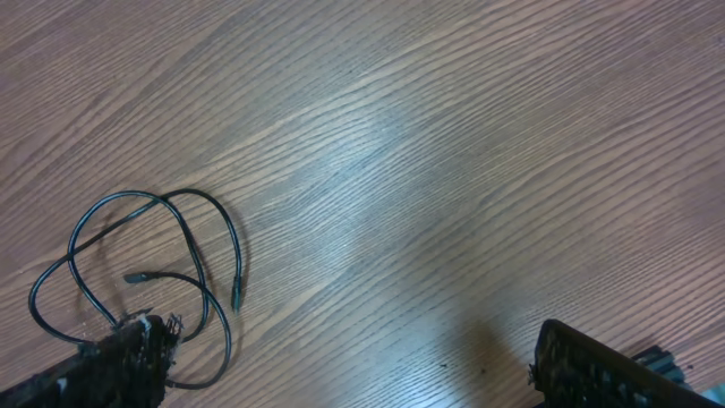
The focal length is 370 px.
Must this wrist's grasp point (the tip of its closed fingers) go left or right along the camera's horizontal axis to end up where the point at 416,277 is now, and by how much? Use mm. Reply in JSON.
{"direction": "right", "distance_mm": 56}

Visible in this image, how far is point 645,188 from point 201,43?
464 mm

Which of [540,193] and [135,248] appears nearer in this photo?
[540,193]

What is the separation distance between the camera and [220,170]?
14.74 inches

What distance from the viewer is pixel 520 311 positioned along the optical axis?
0.36 m

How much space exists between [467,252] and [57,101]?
454 mm

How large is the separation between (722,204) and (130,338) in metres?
0.48

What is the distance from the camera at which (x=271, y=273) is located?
0.37 metres

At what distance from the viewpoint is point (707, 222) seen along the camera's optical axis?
13.67 inches

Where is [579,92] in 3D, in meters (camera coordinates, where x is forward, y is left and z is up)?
(0.354, -0.214, 0.106)

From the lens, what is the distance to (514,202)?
1.172 ft

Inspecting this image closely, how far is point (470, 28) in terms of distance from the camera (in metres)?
0.36

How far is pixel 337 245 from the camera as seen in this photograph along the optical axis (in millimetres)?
367

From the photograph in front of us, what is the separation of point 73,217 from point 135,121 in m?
0.12

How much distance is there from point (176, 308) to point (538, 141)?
0.40 meters

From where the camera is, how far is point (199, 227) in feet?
1.23

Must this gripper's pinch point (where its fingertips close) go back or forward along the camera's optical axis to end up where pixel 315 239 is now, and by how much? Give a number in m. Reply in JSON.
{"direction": "forward", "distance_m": 0.274}

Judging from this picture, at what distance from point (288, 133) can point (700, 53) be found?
1.323 feet

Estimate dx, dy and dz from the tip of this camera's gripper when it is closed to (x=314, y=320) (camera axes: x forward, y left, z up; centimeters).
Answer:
(27.4, 4.5, -8.4)

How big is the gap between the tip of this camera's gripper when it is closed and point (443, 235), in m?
0.28

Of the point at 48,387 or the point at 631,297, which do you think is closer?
the point at 48,387

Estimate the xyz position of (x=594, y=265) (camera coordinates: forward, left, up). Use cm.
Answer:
(35.3, -22.7, -6.2)

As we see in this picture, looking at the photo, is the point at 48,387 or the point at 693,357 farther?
the point at 693,357

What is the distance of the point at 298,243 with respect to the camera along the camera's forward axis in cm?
37.0

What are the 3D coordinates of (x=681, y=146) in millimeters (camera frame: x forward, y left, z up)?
(348, -308, 53)
